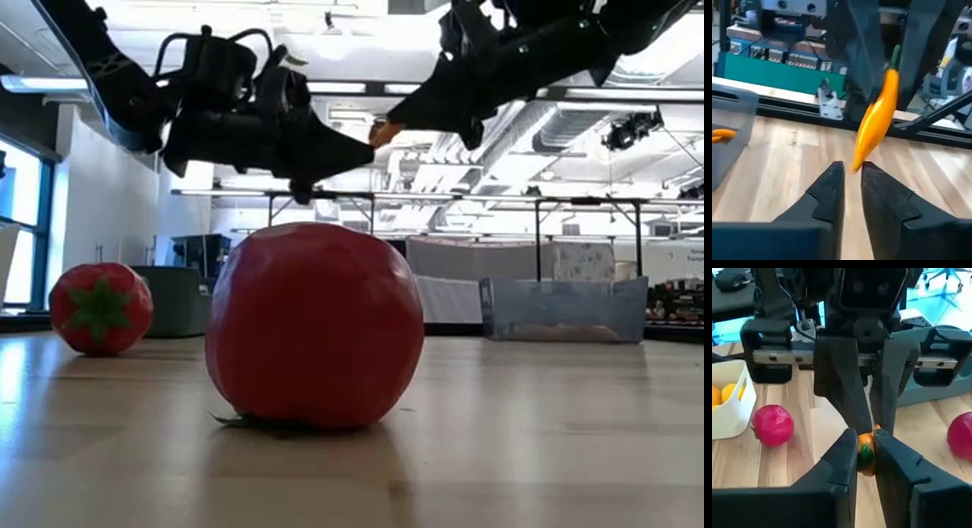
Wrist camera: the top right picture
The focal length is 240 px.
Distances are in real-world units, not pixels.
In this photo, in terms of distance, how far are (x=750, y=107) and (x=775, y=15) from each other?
0.31 metres

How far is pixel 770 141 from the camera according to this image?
1.512 feet

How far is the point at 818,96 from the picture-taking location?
0.66 meters

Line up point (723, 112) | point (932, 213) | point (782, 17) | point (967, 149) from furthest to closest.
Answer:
1. point (967, 149)
2. point (723, 112)
3. point (782, 17)
4. point (932, 213)

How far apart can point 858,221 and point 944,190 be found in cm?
20.0

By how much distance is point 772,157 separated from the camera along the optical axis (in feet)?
1.37

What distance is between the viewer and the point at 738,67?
4.580ft

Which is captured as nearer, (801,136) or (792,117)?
(801,136)

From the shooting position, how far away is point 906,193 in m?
0.07

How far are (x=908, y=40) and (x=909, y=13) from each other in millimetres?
20

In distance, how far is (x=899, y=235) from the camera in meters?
0.06

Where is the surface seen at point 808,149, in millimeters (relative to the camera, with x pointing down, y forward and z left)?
(37, 465, 64)

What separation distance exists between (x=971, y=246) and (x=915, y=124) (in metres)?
0.58

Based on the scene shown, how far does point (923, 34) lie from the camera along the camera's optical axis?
0.413ft

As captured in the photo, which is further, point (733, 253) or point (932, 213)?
point (932, 213)

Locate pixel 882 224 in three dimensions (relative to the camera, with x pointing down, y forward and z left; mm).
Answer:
(28, 73, -12)

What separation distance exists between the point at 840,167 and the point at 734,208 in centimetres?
26.5

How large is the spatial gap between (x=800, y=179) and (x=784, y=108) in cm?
22.3

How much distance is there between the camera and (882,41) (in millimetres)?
123

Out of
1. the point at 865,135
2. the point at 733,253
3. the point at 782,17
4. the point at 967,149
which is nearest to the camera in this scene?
the point at 733,253

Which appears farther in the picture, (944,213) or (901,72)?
(901,72)

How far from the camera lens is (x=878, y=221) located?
7.7 cm

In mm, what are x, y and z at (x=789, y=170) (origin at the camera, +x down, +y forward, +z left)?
(66, 401, 88)
